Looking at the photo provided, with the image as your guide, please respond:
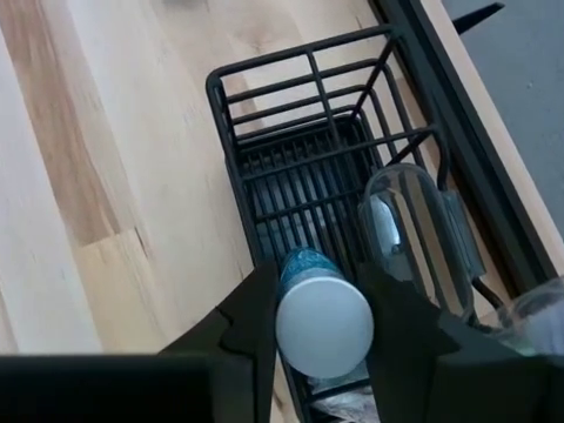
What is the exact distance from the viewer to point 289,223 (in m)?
0.186

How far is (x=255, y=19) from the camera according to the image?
0.209 m

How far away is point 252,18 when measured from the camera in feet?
0.686

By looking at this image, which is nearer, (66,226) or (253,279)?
(253,279)

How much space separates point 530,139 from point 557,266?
0.223 ft

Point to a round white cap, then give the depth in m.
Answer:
(324, 326), 0.080 m

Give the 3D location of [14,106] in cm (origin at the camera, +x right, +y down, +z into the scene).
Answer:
(-14.7, -5.8, 20.8)

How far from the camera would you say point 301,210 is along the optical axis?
0.185m

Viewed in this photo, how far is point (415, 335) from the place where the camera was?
0.066 m

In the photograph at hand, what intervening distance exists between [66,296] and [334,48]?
0.635 feet

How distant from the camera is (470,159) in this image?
188mm

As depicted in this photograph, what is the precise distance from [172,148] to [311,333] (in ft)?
0.497

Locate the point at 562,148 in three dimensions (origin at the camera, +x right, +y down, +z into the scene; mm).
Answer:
(150, -34, 203)

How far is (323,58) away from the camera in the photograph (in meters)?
0.206

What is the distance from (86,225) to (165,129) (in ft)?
0.214

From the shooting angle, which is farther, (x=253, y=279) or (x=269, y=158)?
(x=269, y=158)

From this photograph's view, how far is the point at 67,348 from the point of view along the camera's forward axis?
19.4cm
